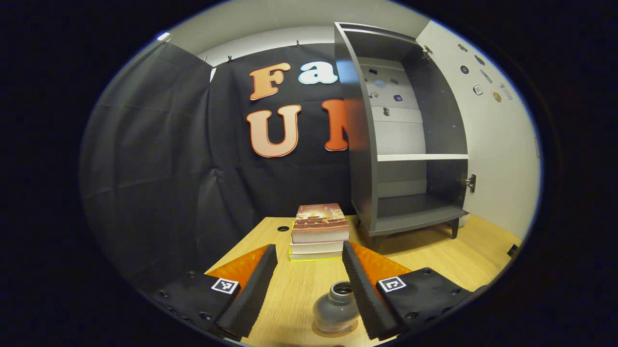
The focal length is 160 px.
Question: Checking: how far is the spot at pixel [220, 187] from my camera right now in inches? Reply in plain English.
Answer: The camera is separated from the spot at pixel [220, 187] by 32.2 inches.

Question: From the camera, how far is the spot at pixel [214, 193] in inches? Reply in plain English.
Answer: The scene depth at the spot at pixel [214, 193] is 30.7 inches.

Question: The spot at pixel [296, 145] — depth in inches? Reply in plain English.
Answer: Seen from the camera, the spot at pixel [296, 145] lies at a depth of 30.4 inches.

Question: Say the depth of the spot at pixel [283, 71]. [inches] Reply in plain English.
Answer: The spot at pixel [283, 71] is at a depth of 29.6 inches.

